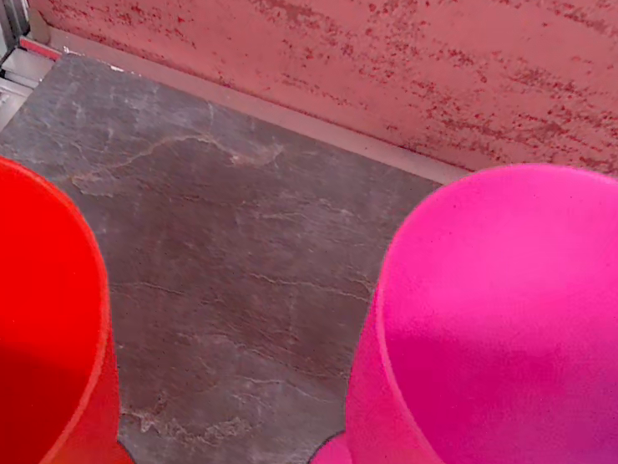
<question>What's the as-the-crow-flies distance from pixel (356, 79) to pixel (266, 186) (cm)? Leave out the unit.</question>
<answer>9.0</answer>
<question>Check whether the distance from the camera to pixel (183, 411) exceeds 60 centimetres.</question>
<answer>no</answer>
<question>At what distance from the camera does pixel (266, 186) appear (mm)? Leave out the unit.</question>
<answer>346</answer>
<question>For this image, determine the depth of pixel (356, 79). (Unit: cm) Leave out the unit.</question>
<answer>38.1</answer>
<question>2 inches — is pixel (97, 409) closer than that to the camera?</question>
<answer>no</answer>
